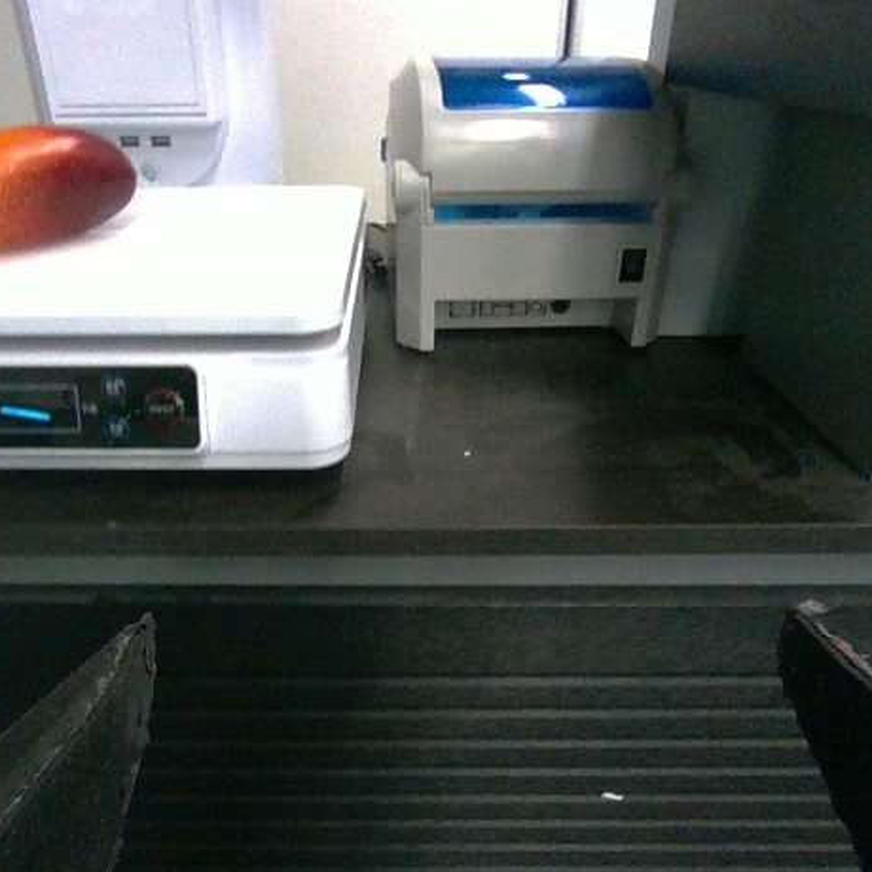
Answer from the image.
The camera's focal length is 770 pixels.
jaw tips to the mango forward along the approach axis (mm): 313
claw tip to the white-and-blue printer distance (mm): 410
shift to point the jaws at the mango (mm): left by 194, then up by 4
